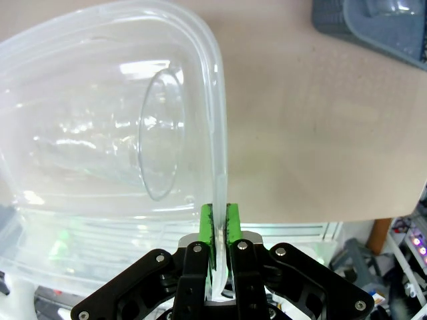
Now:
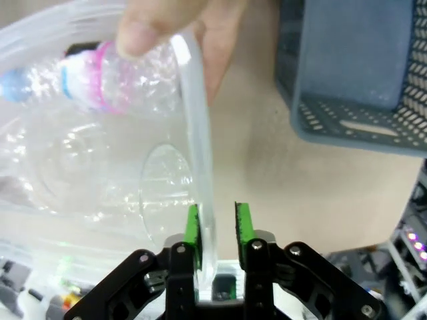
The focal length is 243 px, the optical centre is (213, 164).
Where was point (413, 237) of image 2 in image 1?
[418, 242]
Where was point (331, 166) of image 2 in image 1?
[363, 113]
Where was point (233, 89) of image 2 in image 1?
[272, 22]
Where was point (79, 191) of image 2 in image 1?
[95, 123]
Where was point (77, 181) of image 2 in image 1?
[94, 111]
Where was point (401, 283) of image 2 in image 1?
[408, 286]
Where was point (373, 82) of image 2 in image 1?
[398, 34]
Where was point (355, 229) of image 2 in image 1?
[383, 193]
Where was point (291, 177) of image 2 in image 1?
[325, 121]
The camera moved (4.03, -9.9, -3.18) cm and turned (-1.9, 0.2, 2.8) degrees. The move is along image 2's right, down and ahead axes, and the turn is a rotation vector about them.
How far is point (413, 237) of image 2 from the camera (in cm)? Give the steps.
Same point in image 1: (418, 242)
Lens distortion: too large to triangulate
Depth by eye ≈ 148.4 cm
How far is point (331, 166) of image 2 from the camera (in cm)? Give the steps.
Same point in image 1: (363, 113)
Lens distortion: too large to triangulate
Depth by eye ≈ 33.8 cm
